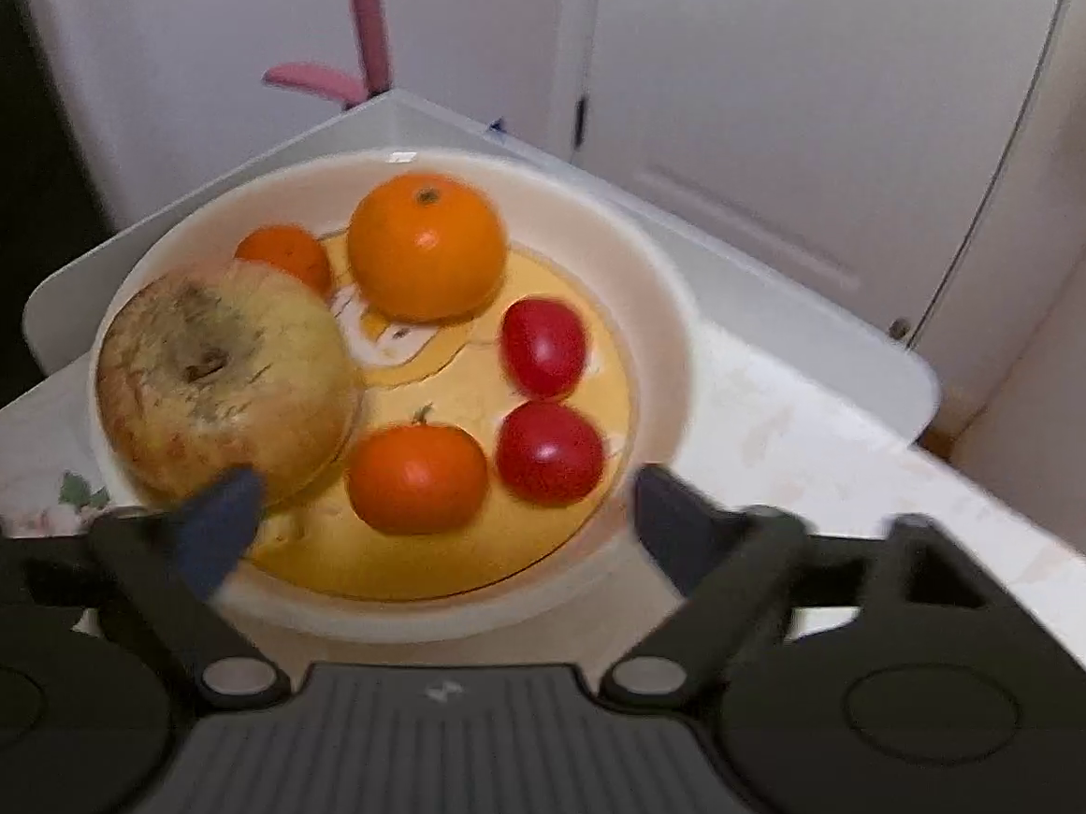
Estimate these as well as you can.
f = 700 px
Give a pixel on the big orange, and its distance along the optical axis in mm. If something is missing from the image, reply 'None'.
(427, 244), 232 mm
What distance separates the large blemished apple at (225, 378) from the camera (mm)? A rough figure will do. If something is missing from the image, reply 'None'.
166 mm
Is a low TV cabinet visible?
Nope
Give the pixel coordinates of a white bowl. If something is missing from the image, reply 'None'.
(656, 332)
How wide is the small mandarin at (418, 478), so I know how far to open the claw (mm)? A rough figure will do. If something is missing from the image, reply 'None'.
40 mm
